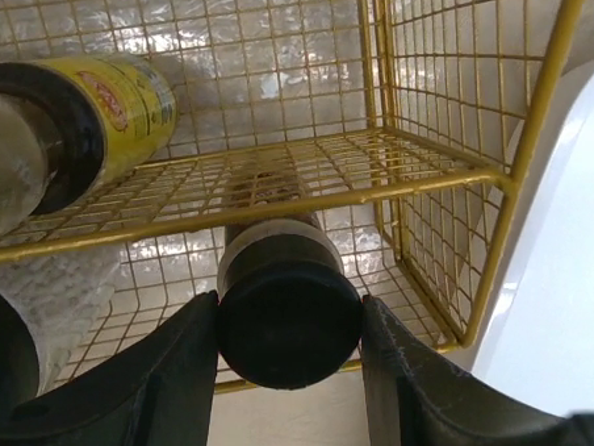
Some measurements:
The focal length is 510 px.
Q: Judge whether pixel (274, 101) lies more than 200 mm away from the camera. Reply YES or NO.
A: YES
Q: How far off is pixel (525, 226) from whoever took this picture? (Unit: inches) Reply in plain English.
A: Measured from the camera, pixel (525, 226) is 8.0 in away.
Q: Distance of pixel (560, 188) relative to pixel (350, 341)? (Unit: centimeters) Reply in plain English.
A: Between pixel (350, 341) and pixel (560, 188), the distance is 20.7 cm.
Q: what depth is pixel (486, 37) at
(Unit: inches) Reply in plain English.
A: The distance from the camera to pixel (486, 37) is 10.2 in.
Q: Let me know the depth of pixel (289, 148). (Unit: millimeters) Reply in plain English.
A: Seen from the camera, pixel (289, 148) lies at a depth of 245 mm.
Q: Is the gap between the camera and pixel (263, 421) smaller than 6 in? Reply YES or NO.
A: NO
